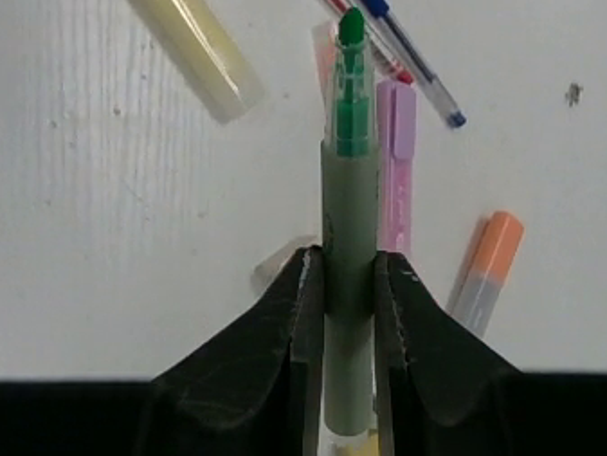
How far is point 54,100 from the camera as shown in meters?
0.296

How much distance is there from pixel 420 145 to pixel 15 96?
219 millimetres

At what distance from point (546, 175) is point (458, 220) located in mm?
92

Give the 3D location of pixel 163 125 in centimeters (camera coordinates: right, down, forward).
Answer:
(-6.3, -4.7, 32.2)

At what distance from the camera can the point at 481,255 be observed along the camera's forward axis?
418 mm

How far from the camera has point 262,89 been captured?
33.9 cm

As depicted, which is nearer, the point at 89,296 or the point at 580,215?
the point at 89,296

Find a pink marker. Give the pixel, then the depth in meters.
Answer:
[395, 161], 0.381 meters

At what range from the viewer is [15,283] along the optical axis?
28.7 centimetres

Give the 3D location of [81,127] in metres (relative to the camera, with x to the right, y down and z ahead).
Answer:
(-0.093, -0.043, 0.302)

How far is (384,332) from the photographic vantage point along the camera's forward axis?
0.102 metres

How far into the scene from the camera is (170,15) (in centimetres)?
31.5

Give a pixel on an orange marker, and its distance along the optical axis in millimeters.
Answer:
[483, 269], 414 millimeters

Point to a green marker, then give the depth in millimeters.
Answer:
(350,123), 122 millimeters

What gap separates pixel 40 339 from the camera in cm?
29.2

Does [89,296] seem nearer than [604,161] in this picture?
Yes

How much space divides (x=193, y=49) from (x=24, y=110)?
0.078m

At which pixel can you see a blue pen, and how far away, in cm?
[380, 17], 39.0 cm

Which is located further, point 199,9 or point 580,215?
point 580,215

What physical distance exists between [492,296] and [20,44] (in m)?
0.284

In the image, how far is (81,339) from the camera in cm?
30.0
